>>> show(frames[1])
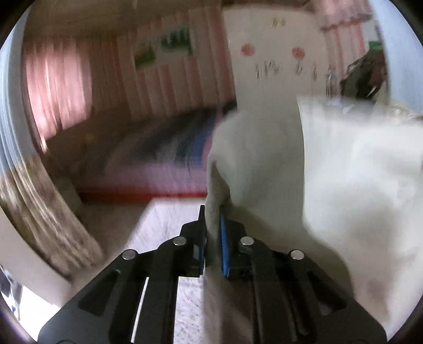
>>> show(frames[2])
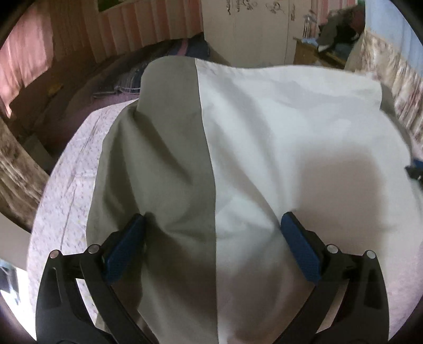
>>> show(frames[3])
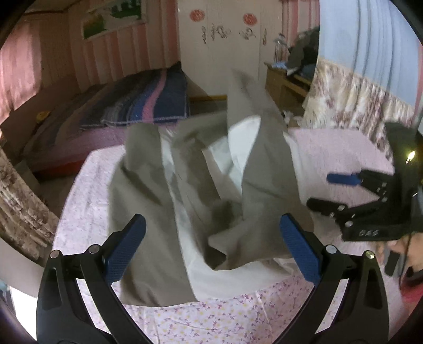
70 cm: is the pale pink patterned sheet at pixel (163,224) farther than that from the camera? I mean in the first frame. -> No.
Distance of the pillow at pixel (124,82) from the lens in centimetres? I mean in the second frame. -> 91 cm.
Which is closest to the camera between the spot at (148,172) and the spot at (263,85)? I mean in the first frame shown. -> The spot at (148,172).
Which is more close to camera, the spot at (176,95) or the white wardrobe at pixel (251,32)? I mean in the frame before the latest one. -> The spot at (176,95).
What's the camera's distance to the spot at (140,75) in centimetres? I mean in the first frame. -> 256 cm.
